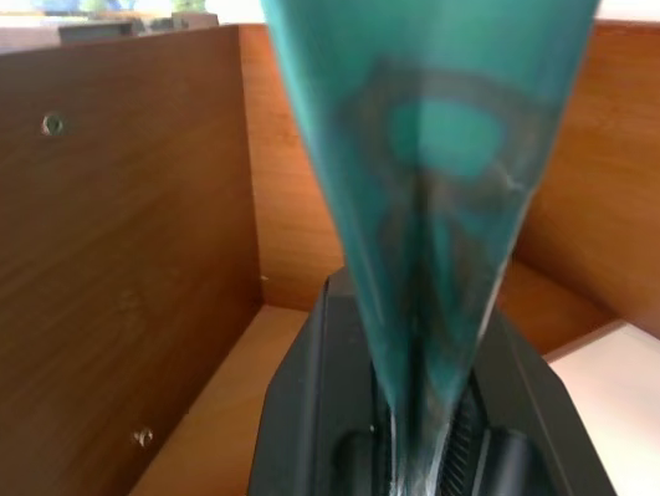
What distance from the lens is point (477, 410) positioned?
63 millimetres

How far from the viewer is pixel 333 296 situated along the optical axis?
0.08 metres

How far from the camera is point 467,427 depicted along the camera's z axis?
2.54 inches

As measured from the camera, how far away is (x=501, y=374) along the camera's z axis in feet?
0.22

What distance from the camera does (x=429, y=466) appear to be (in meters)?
0.07

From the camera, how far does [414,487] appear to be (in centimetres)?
7.1

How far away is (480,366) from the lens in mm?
67
